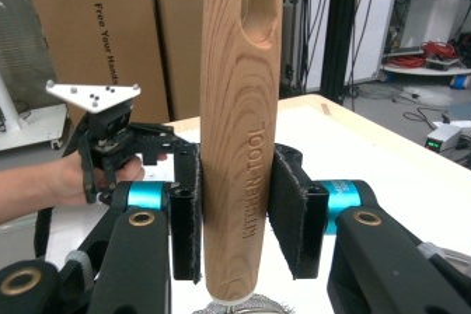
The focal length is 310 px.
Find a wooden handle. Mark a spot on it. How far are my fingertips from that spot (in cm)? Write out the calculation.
Where the fingertips would meet: at (227, 175), depth ≈ 11.2 cm
Wooden handle: at (241, 41), depth ≈ 7.7 cm
Forward = object depth - fingertip depth = 7.7 - 11.2 = -3.5 cm
Right of the fingertips ≈ 0.1 cm
Down from the fingertips ≈ -3.6 cm
Straight-line distance = √(forward² + right² + down²) = √((-3.5)² + 0.1² + (-3.6)²) = 5.0 cm
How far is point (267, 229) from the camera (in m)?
0.360
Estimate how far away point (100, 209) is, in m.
0.419
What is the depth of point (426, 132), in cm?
186.8
